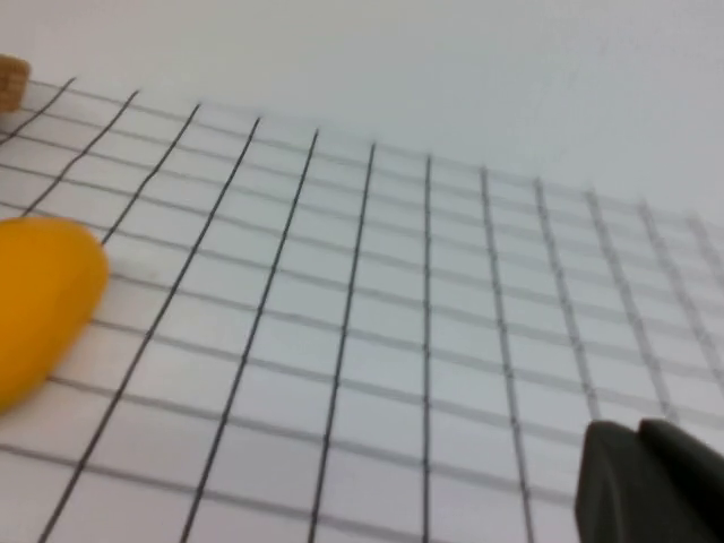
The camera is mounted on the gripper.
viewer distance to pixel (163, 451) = 30.6 centimetres
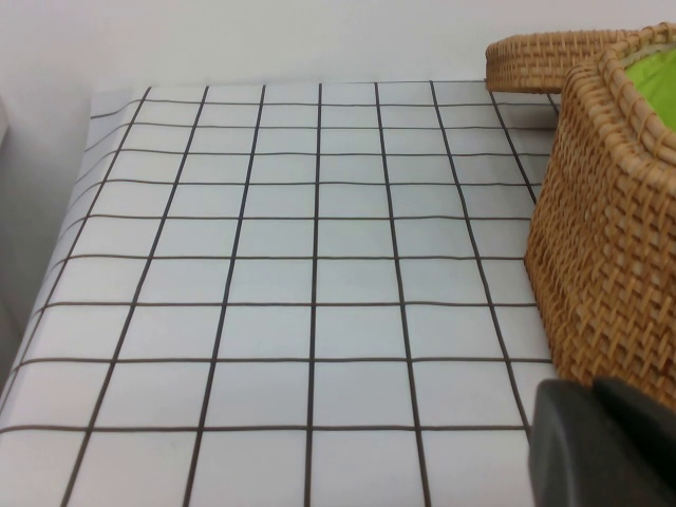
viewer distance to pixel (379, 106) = 69.4 centimetres
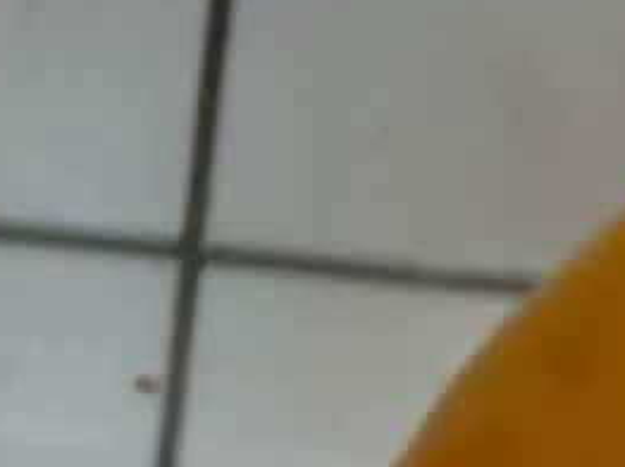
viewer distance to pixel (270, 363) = 16.5 centimetres
